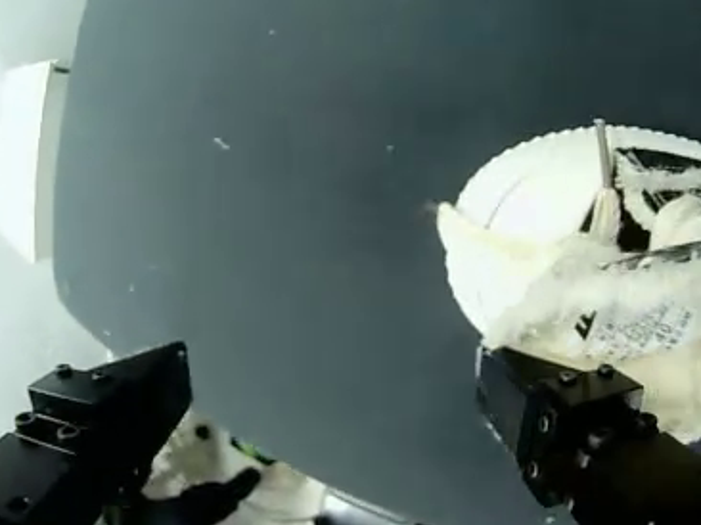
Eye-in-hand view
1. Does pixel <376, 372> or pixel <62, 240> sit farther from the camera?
pixel <62, 240>
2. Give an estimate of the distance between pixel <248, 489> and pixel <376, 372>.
~1.291 m
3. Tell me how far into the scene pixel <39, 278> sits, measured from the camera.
~1.048 m
